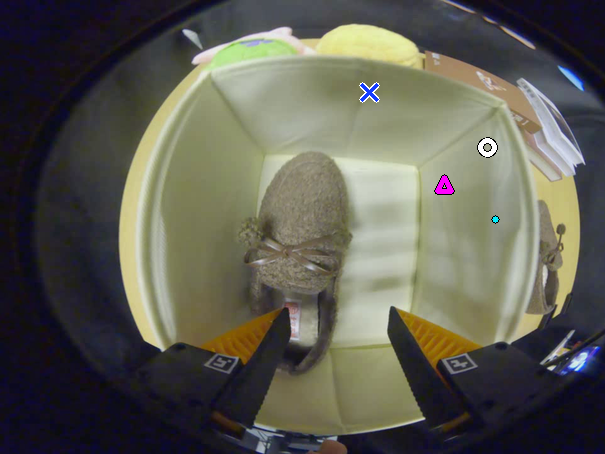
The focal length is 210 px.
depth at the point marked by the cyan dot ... 90 mm
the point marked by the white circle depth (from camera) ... 90 mm
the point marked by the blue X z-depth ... 106 mm
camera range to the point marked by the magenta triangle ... 159 mm
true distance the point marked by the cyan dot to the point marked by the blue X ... 130 mm
